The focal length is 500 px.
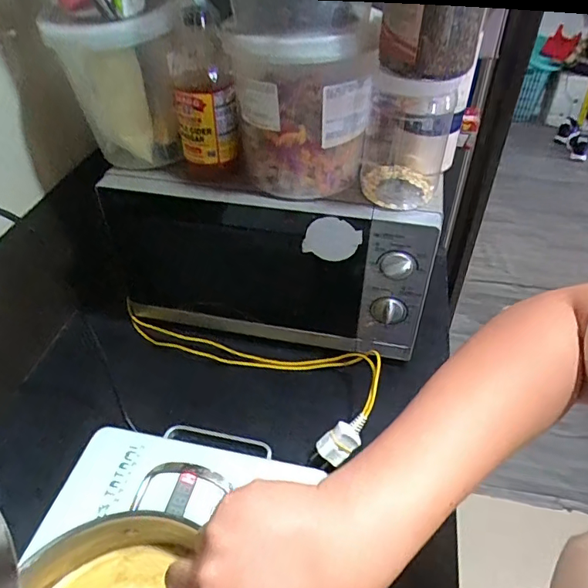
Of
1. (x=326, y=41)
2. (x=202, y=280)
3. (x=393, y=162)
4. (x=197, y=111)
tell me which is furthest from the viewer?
(x=202, y=280)

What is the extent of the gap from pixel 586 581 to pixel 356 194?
1.570 feet

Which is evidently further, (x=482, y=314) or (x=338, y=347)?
(x=482, y=314)

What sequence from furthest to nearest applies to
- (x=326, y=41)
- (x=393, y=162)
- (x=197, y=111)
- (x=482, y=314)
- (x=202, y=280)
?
(x=482, y=314) → (x=202, y=280) → (x=393, y=162) → (x=197, y=111) → (x=326, y=41)

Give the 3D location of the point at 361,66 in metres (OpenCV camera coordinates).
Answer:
(0.070, -0.235, 0.515)

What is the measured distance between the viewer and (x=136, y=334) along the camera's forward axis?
0.780 metres

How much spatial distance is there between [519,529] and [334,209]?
46.48 inches

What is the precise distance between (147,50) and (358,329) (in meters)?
0.438

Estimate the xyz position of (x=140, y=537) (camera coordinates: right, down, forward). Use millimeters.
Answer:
(-135, 214, 438)

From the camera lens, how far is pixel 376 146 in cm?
60.6

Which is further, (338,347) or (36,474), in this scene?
(338,347)

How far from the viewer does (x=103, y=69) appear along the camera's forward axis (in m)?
0.600

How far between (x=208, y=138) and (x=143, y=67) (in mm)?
112

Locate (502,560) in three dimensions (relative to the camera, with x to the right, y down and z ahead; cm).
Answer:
(54.9, 70.1, 131.1)

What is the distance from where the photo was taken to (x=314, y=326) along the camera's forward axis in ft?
2.344

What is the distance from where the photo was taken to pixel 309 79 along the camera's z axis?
22.63 inches

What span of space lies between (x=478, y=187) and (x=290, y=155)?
35.6 cm

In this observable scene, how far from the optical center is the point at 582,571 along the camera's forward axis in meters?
0.220

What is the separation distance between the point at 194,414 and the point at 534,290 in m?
1.887

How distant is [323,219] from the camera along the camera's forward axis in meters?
0.585

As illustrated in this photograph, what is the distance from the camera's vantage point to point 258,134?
0.570 metres

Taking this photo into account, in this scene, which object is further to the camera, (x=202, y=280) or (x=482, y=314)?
(x=482, y=314)

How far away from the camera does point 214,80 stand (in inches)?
22.22
